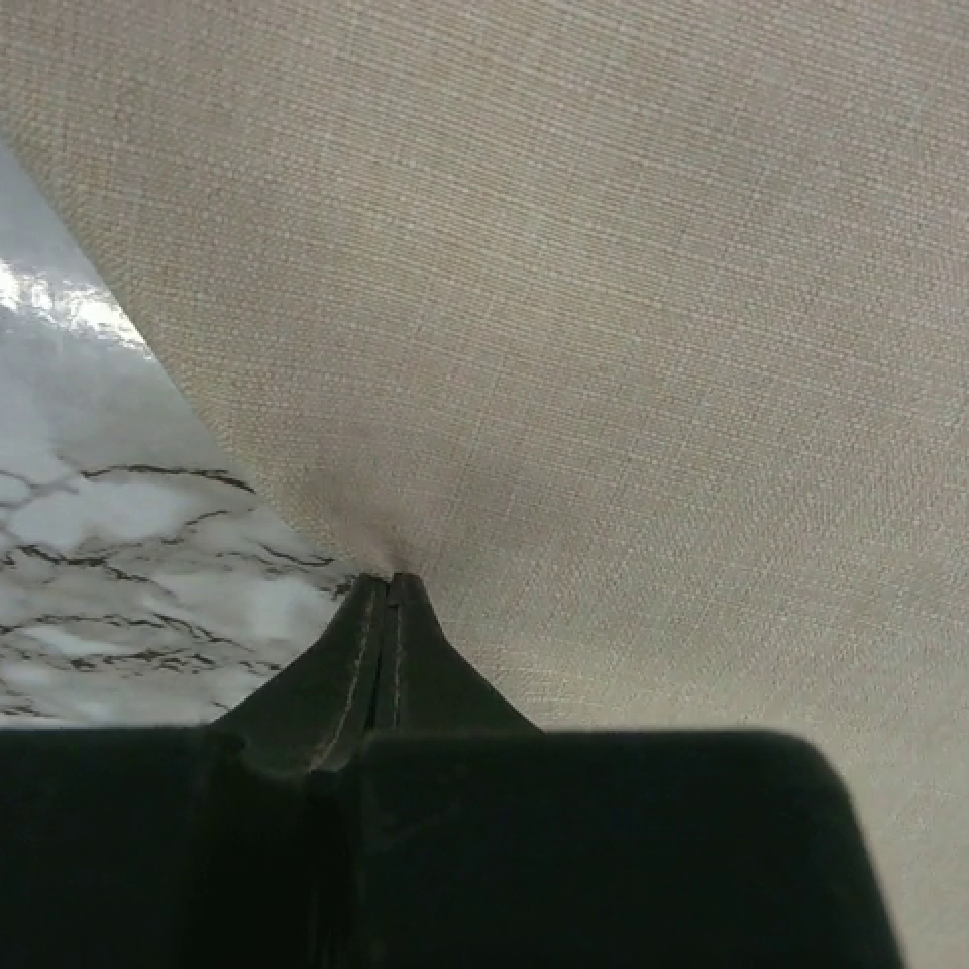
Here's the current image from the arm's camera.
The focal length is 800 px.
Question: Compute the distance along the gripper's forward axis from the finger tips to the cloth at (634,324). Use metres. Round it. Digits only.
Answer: 0.02

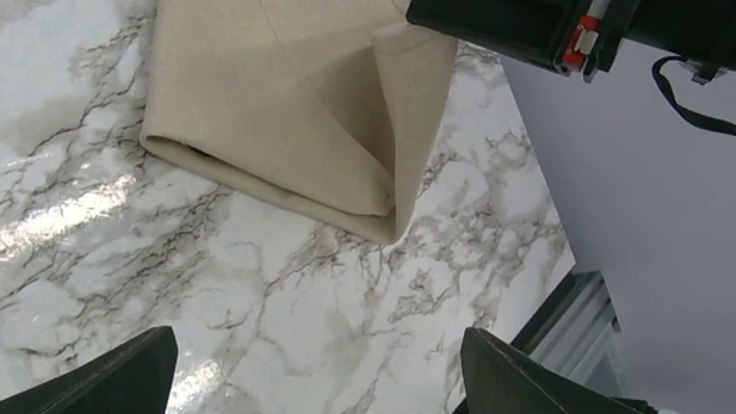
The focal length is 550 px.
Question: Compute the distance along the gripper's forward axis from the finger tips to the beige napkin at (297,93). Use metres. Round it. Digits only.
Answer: 0.31

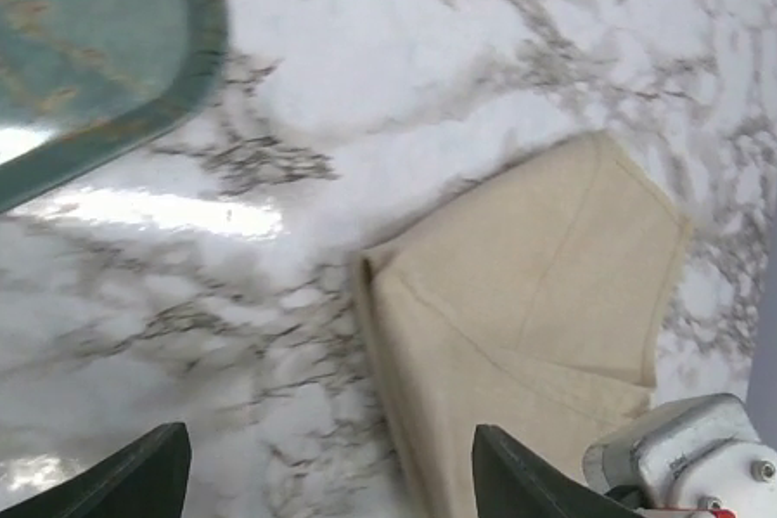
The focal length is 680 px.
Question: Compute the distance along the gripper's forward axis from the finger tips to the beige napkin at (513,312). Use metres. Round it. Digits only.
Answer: 0.21

